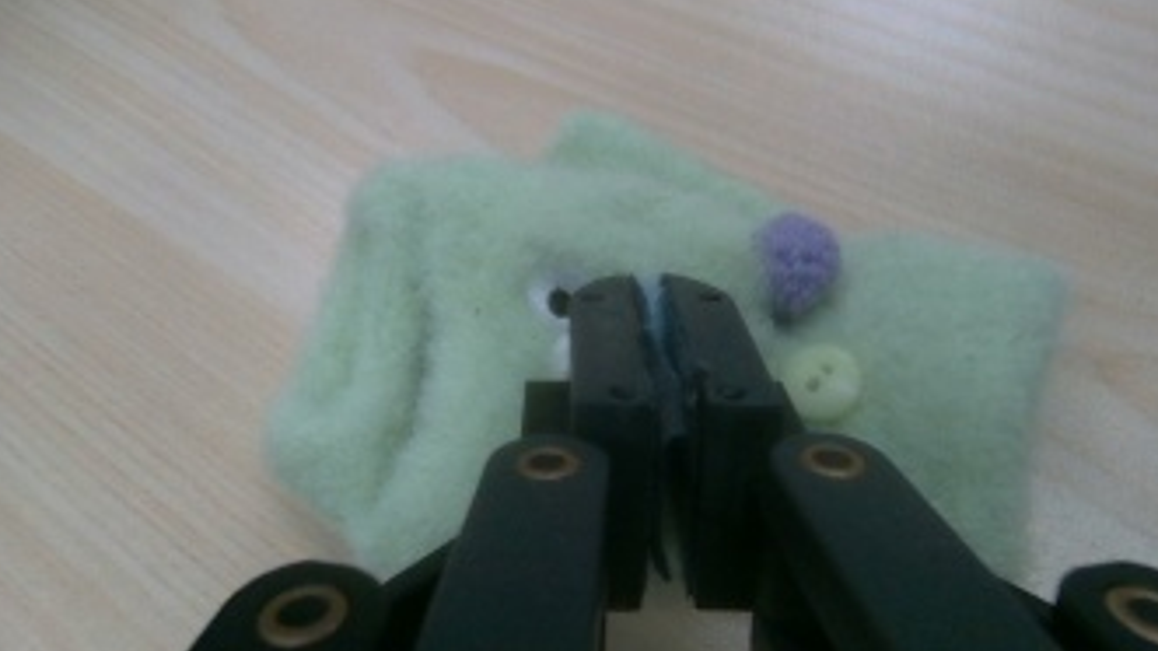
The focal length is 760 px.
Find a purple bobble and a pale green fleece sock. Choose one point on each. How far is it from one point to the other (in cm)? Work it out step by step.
Purple bobble: pixel (799, 243), depth ≈ 10.8 cm
Pale green fleece sock: pixel (477, 229), depth ≈ 13.0 cm
Difference across the image ≈ 4.9 cm
Depth difference = 13.0 − 10.8 = 2.2 cm
Distance = √(difference across the image² + depth difference²) = √(4.9² + 2.2²) = 5.4 cm
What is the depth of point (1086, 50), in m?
0.154
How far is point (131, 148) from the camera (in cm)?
17.4
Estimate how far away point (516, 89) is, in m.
0.168
